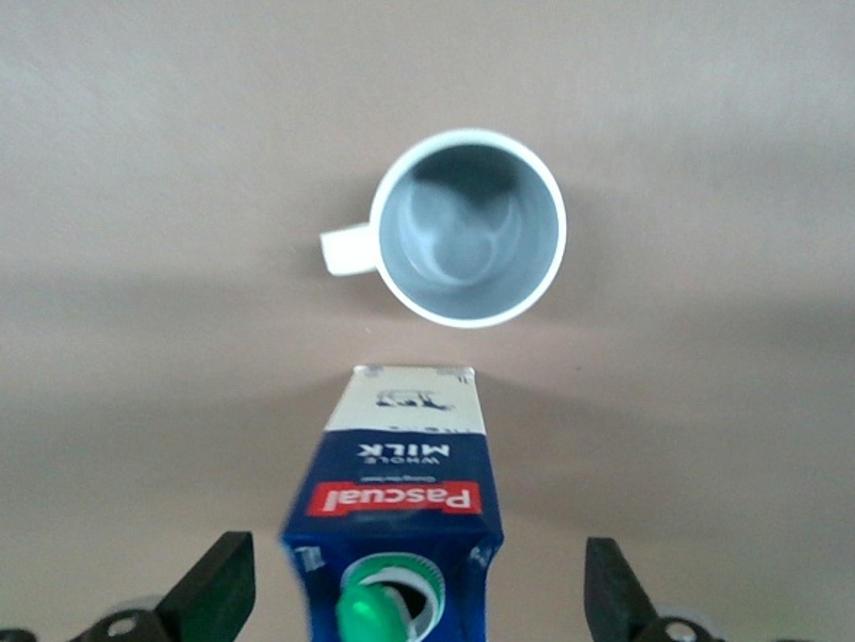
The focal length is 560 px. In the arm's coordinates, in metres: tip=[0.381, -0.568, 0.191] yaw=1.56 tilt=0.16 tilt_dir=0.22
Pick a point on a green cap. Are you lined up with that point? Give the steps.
Green cap: at (379, 632)
Where the gripper would land: (420, 567)
Error right in the image ≈ -0.012 m
Error up in the image ≈ -0.011 m
Image right, in the arm's axes = (cos(yaw), sin(yaw)) = (cos(1.56), sin(1.56)) = (0.011, 1.000)
Image up, in the arm's axes = (-sin(yaw), cos(yaw)) = (-1.000, 0.011)
Move = error right * image right + error up * image up = -0.012 * (0.011, 1.000) + (-0.011) * (-1.000, 0.011) = (0.011, -0.012) m
Target = tip + move = (0.381, -0.568) + (0.011, -0.012) = (0.392, -0.580) m
Distance to move = sqrt(0.011^2 + (-0.012)^2) = 0.016 m
Lined up (within 0.02 m)? 0.016 < 0.02, so yes
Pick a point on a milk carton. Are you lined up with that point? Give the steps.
Milk carton: at (391, 536)
Where the gripper would land: (420, 567)
Error right in the image ≈ -0.008 m
Error up in the image ≈ 0.010 m
Image right, in the arm's axes = (cos(yaw), sin(yaw)) = (cos(1.56), sin(1.56)) = (0.011, 1.000)
Image up, in the arm's axes = (-sin(yaw), cos(yaw)) = (-1.000, 0.011)
Move = error right * image right + error up * image up = -0.008 * (0.011, 1.000) + 0.010 * (-1.000, 0.011) = (-0.010, -0.008) m
Target = tip + move = (0.381, -0.568) + (-0.010, -0.008) = (0.371, -0.576) m
Distance to move = sqrt((-0.010)^2 + (-0.008)^2) = 0.013 m
Lined up (within 0.02 m)? 0.013 < 0.02, so yes
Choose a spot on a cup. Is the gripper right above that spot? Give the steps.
Cup: at (462, 236)
Where the gripper would land: (420, 567)
Error right in the image ≈ 0.023 m
Error up in the image ≈ 0.088 m
Image right, in the arm's axes = (cos(yaw), sin(yaw)) = (cos(1.56), sin(1.56)) = (0.011, 1.000)
Image up, in the arm's axes = (-sin(yaw), cos(yaw)) = (-1.000, 0.011)
Move = error right * image right + error up * image up = 0.023 * (0.011, 1.000) + 0.088 * (-1.000, 0.011) = (-0.088, 0.024) m
Target = tip + move = (0.381, -0.568) + (-0.088, 0.024) = (0.293, -0.544) m
Distance to move = sqrt((-0.088)^2 + 0.024^2) = 0.091 m
Lined up (within 0.02 m)? 0.091 >= 0.02, so no
